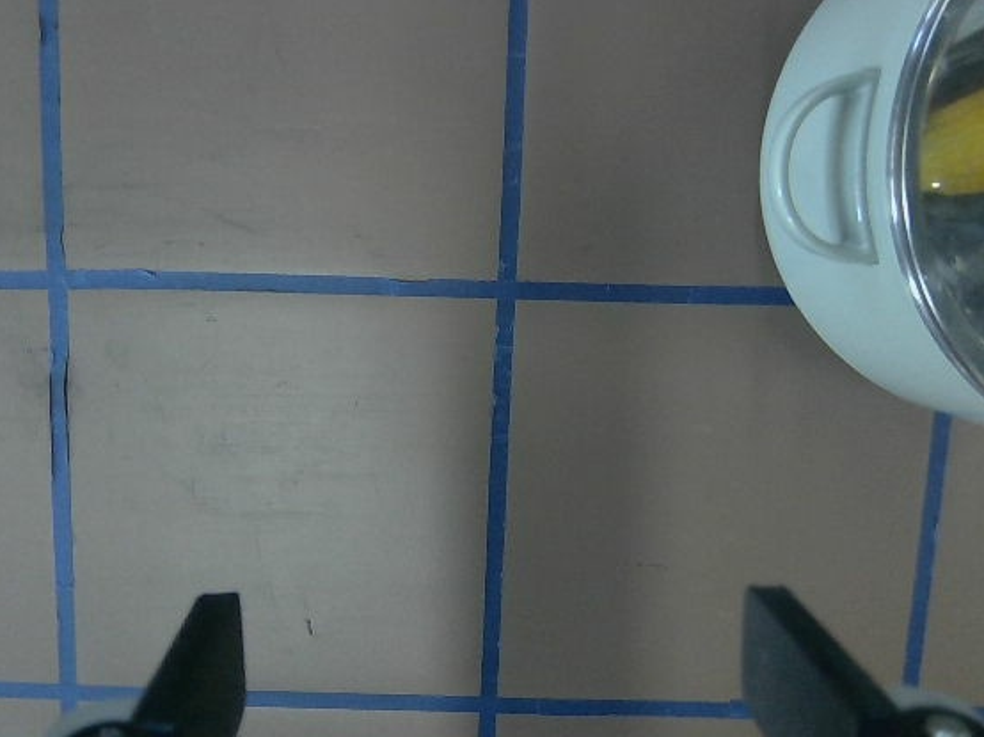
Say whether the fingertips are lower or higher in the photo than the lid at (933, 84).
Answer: lower
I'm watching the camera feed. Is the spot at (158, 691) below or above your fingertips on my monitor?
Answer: below
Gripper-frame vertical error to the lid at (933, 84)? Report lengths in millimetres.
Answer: 125 up
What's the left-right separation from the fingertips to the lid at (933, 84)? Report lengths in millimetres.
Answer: 170 to the right
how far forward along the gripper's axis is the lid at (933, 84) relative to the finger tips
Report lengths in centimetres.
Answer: 14.5
